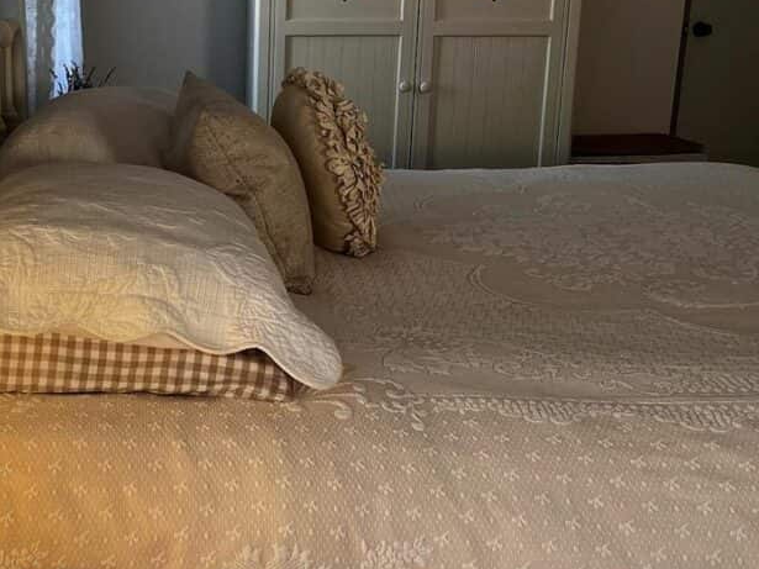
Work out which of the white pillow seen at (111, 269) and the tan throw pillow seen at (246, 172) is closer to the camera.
The white pillow.
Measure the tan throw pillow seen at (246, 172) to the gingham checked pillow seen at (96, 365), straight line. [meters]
Approximately 0.52 m.
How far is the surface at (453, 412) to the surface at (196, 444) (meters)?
Approximately 0.29 m.
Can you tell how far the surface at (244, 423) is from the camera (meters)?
Approximately 1.94 m.
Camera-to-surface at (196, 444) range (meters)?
Approximately 1.91 m.
